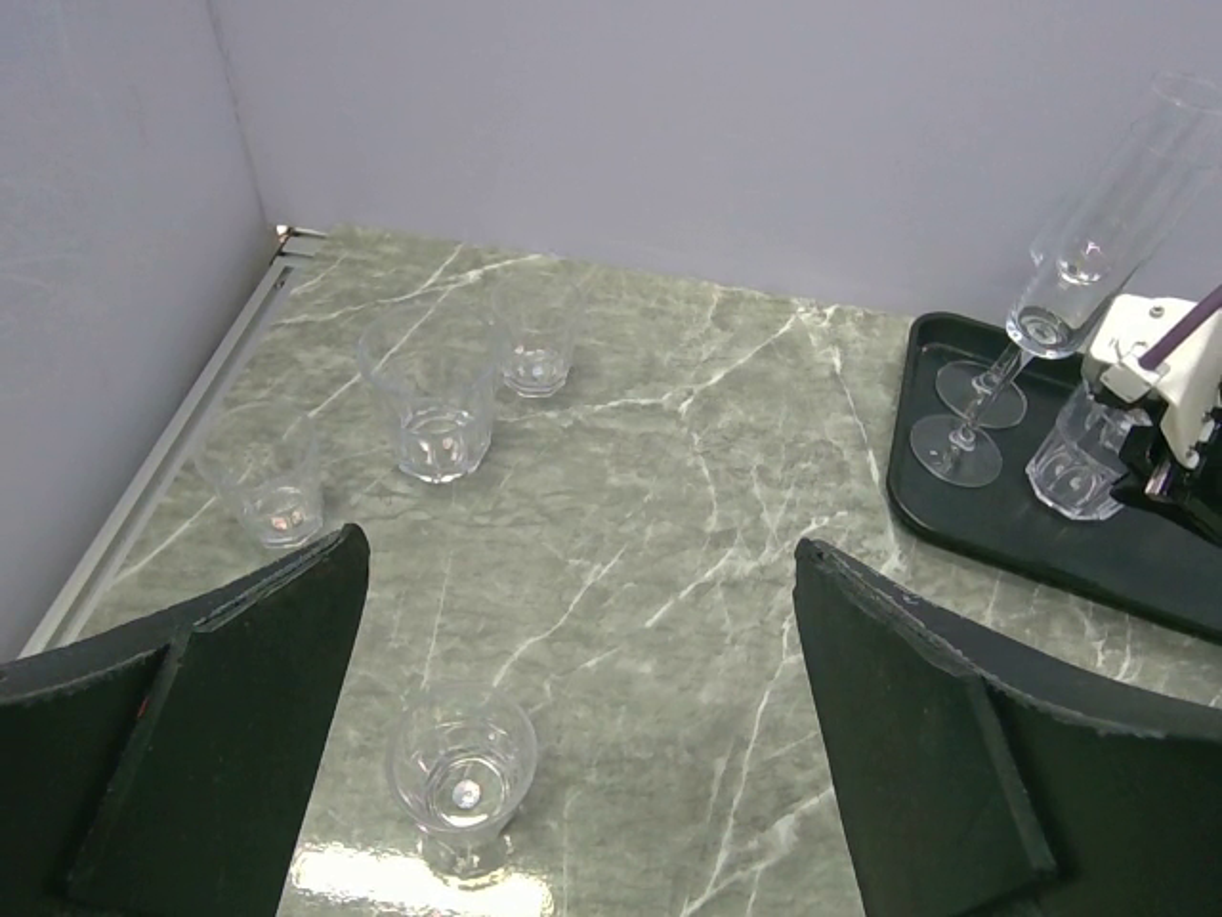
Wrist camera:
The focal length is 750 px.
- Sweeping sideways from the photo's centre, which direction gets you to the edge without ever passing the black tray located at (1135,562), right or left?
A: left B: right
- A
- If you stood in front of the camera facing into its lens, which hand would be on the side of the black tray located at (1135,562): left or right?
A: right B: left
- B
